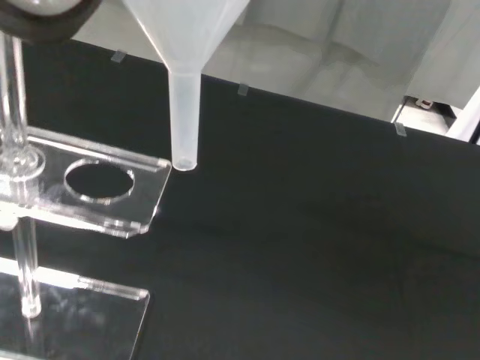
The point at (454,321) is 0.000m above the work surface.
